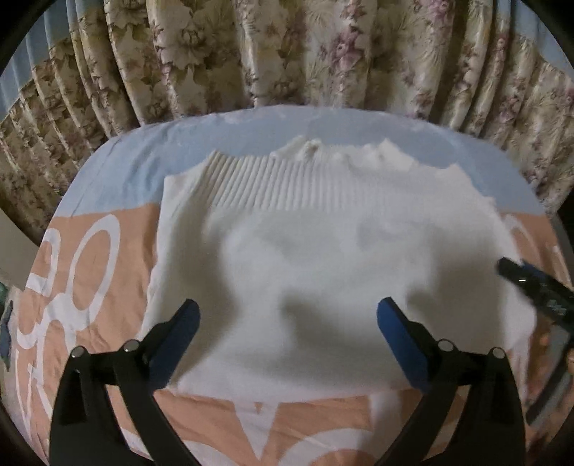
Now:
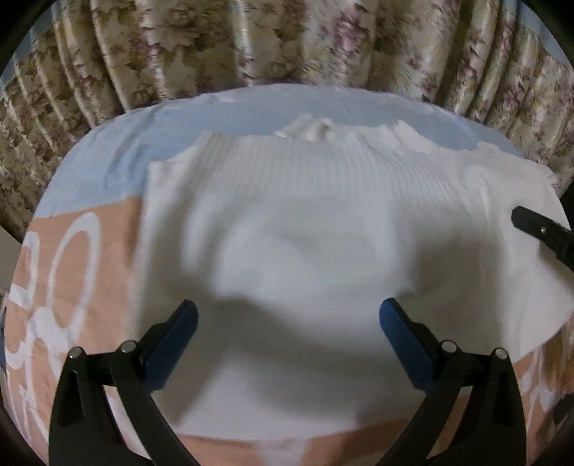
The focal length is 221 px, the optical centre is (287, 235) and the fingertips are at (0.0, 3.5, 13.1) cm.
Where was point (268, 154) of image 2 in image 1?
[265, 172]
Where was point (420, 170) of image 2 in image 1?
[397, 187]
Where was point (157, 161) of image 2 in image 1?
[171, 175]
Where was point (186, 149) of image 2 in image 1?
[196, 165]
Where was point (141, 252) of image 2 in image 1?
[158, 249]
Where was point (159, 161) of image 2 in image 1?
[172, 175]
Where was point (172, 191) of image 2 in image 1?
[184, 201]
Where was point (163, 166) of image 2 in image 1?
[176, 179]
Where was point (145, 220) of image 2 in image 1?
[161, 224]
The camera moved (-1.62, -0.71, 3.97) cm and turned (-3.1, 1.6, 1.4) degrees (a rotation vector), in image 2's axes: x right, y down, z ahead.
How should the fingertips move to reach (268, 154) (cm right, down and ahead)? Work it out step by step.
Same point in image 1: (265, 172)
Lens distortion: too large to triangulate
Depth ≈ 20.0 cm
Right of the camera ≈ -1.7 cm
Down from the camera ≈ -7.8 cm
From the fingertips = (right, down, depth) − fingertips = (-1.7, -7.8, 20.0) − (0.0, 3.5, 13.1) = (-1.7, -11.3, 6.9) cm
Would the fingertips close on that exact spot? no
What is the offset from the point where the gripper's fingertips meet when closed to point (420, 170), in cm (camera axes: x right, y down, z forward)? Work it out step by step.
Same point in image 1: (397, 187)
Lens distortion: too large to triangulate
Depth ≈ 19.7 cm
Right of the camera ≈ 14.3 cm
Down from the camera ≈ -7.0 cm
From the fingertips = (right, down, depth) − fingertips = (14.3, -7.0, 19.7) − (0.0, 3.5, 13.1) = (14.3, -10.5, 6.6) cm
Would the fingertips close on that exact spot? no
